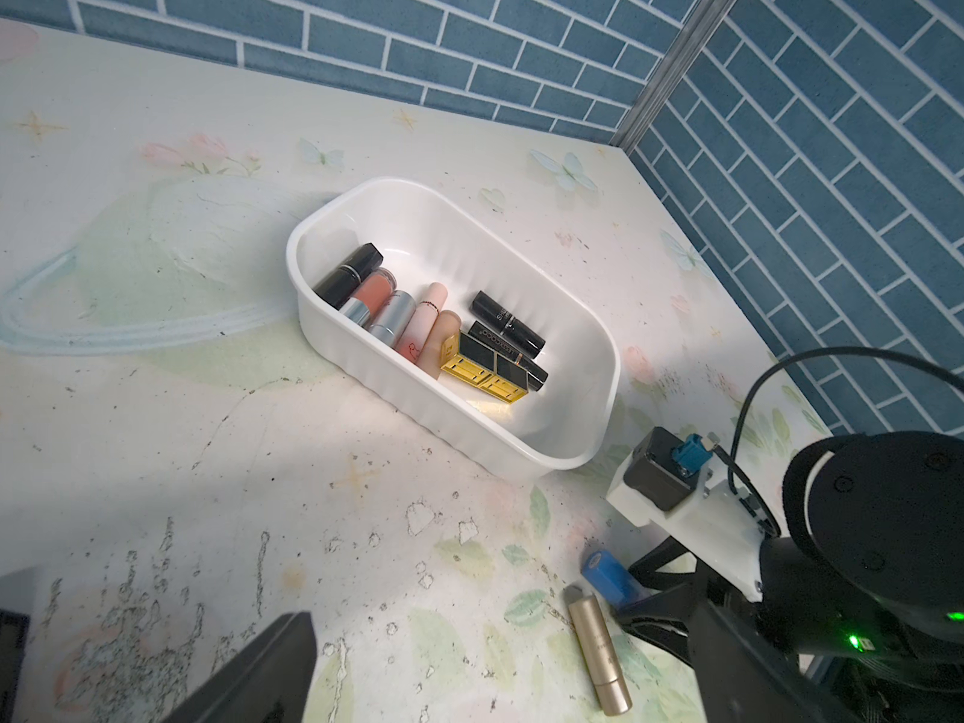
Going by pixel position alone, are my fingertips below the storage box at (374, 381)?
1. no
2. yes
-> 2
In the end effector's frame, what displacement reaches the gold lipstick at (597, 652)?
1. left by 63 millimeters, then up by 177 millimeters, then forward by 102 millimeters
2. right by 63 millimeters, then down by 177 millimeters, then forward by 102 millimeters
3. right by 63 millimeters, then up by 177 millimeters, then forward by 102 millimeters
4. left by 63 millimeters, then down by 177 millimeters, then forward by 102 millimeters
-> 2
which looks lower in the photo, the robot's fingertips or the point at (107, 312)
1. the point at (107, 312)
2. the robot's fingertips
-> 2
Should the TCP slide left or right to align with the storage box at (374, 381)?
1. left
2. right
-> 1
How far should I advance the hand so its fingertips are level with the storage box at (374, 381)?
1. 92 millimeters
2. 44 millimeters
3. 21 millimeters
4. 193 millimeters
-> 4
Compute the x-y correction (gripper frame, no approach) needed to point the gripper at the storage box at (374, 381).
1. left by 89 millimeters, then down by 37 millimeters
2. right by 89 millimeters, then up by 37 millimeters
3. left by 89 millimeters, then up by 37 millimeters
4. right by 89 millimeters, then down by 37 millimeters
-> 1
